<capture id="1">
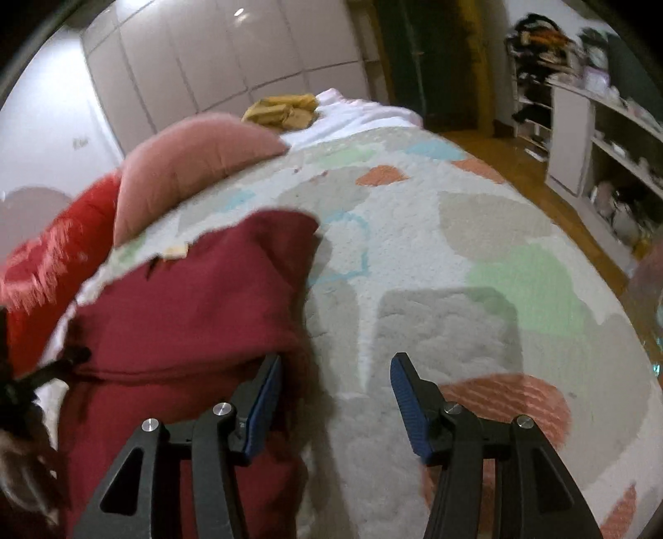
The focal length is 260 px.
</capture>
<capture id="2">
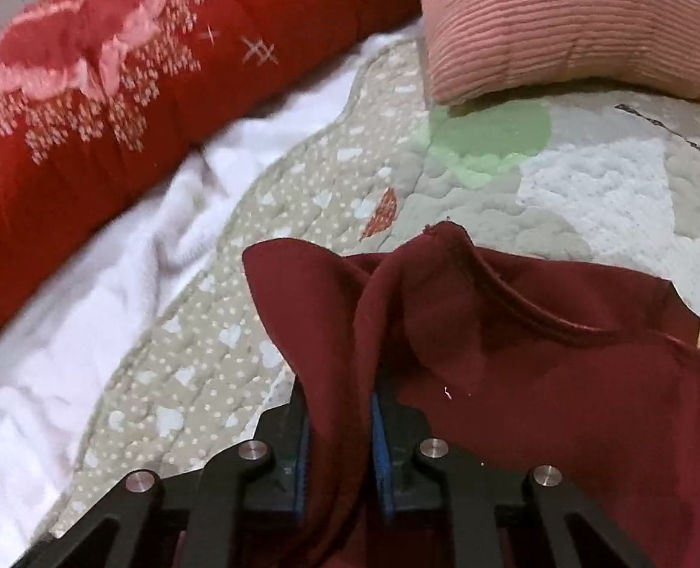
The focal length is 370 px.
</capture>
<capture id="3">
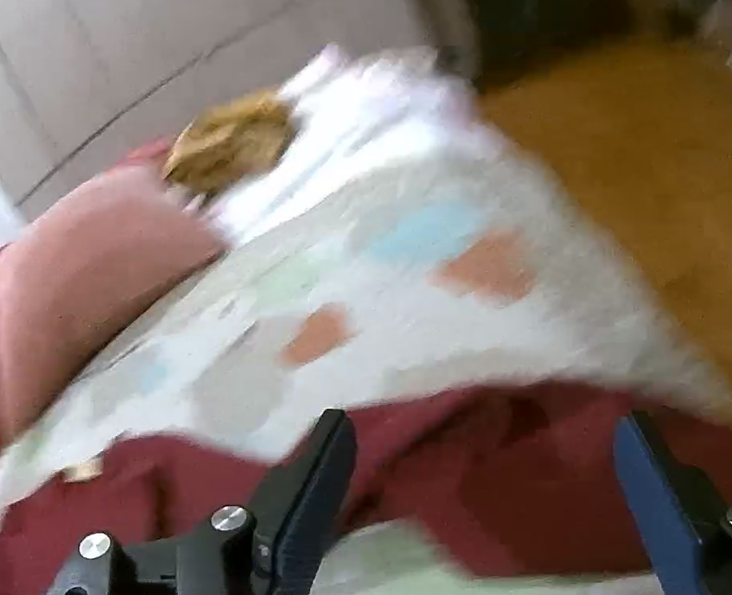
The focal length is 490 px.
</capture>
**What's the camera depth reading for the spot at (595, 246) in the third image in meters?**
roughly 0.343 meters

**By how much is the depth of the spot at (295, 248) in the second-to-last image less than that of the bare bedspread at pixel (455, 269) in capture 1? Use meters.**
0.043 meters

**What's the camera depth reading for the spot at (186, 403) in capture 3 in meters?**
roughly 0.412 meters

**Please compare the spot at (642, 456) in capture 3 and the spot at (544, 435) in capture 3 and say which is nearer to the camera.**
the spot at (642, 456) in capture 3

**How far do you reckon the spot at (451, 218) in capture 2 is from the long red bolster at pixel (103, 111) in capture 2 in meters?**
roughly 0.261 meters

